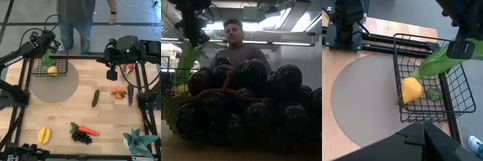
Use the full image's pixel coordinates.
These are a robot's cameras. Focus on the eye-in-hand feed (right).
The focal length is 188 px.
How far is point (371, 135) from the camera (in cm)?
54.8
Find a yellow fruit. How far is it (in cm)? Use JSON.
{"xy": [411, 89], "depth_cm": 59.0}
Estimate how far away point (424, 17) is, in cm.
239.5
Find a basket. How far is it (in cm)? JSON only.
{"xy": [430, 84], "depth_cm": 70.7}
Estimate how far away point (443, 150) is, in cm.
6.9
